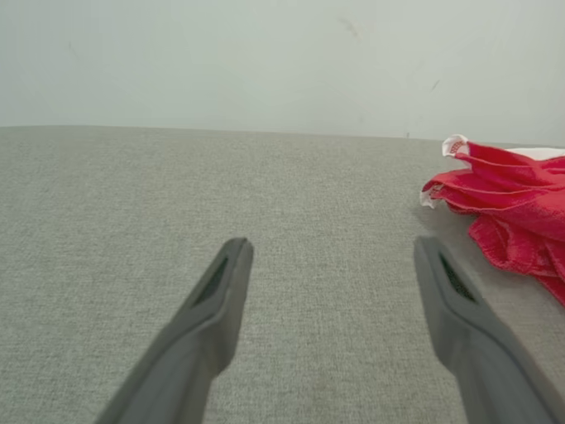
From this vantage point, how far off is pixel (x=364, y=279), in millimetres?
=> 236
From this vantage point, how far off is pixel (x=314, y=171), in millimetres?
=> 342
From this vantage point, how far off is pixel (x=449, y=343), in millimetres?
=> 78
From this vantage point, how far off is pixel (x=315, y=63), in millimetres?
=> 631
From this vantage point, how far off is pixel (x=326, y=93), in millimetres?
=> 660
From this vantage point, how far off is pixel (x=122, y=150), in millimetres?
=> 382
